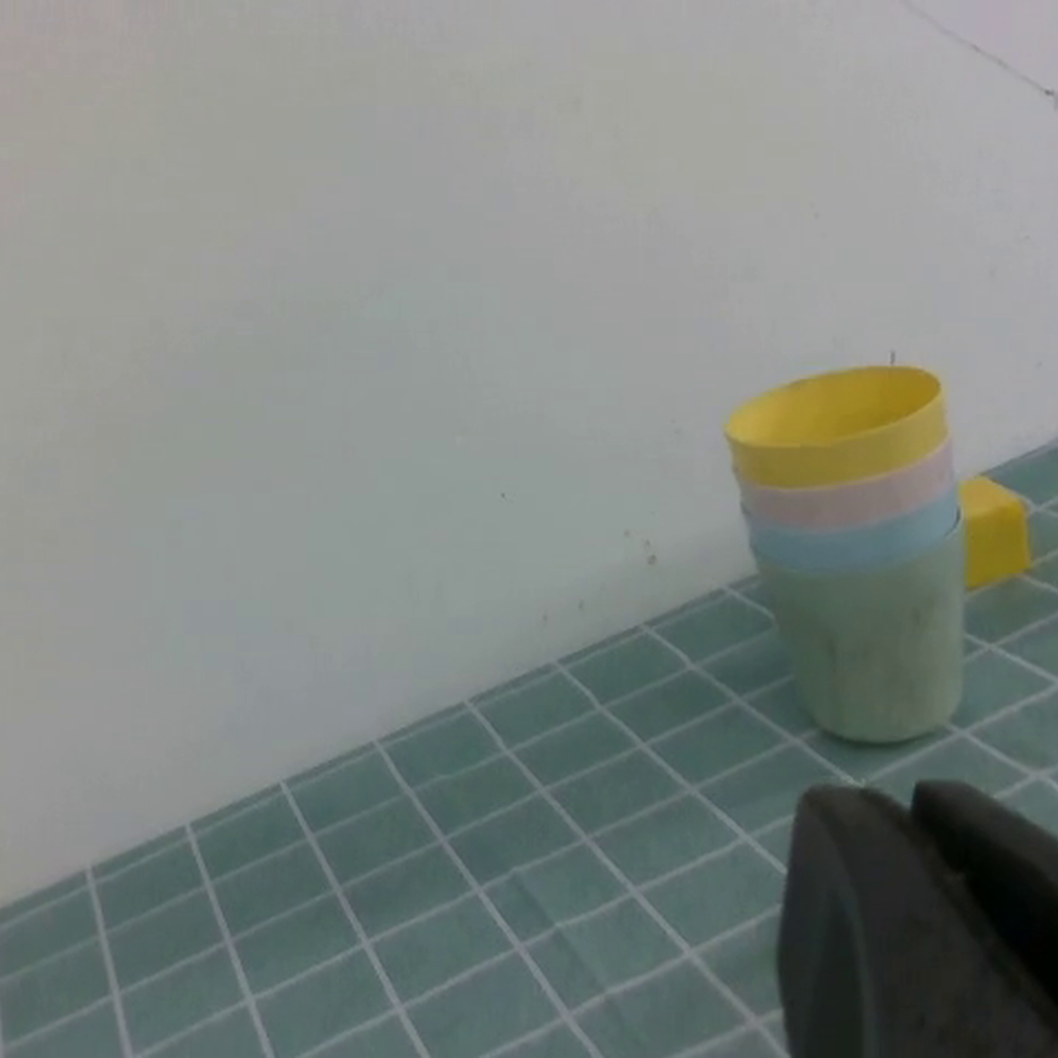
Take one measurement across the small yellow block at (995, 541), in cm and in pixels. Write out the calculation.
Real span ~ 4.6 cm
Edge pixels: (991, 480), (999, 579)
Span in the image = sqrt((999 - 991)**2 + (579 - 480)**2) = 99 px
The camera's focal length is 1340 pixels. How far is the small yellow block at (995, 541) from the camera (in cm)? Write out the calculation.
Distance = focal length * real span / span in the image = 1340 * 4.6 / 99 = 62.3 cm
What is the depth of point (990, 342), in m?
0.71
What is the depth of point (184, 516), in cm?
60.6
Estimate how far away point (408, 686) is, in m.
0.67
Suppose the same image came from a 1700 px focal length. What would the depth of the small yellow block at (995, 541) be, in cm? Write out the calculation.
Distance = focal length * real span / span in the image = 1700 * 4.6 / 99 = 79.0 cm
